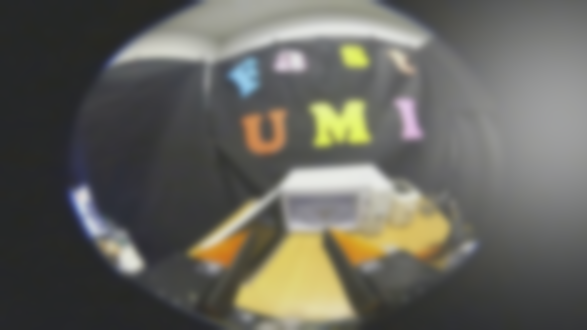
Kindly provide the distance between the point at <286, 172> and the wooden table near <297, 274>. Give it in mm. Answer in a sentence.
Measured point to point, the point at <286, 172> and the wooden table near <297, 274> are 656 mm apart.
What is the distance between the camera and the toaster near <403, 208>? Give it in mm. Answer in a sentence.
Seen from the camera, the toaster near <403, 208> lies at a depth of 409 mm.
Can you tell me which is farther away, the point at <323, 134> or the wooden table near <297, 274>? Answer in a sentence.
Between the point at <323, 134> and the wooden table near <297, 274>, the one lying at greater depth is the point at <323, 134>.
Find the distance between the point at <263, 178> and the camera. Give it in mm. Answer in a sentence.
The point at <263, 178> appears at a camera distance of 921 mm.
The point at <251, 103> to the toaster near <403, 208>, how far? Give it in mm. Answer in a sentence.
From the point at <251, 103> to the toaster near <403, 208> it is 1034 mm.
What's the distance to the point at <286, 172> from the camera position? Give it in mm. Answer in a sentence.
Relative to the camera, the point at <286, 172> sits at a depth of 891 mm.
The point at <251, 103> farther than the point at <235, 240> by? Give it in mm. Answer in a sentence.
How much farther the point at <251, 103> is than the point at <235, 240> from the camera: 733 mm.
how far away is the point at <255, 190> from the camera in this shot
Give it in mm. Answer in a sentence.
Measured from the camera, the point at <255, 190> is 954 mm away.
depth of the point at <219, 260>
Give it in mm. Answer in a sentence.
The point at <219, 260> appears at a camera distance of 77 mm.
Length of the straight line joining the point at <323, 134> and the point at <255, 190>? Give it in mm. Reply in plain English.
Straight-line distance, the point at <323, 134> to the point at <255, 190>: 596 mm.
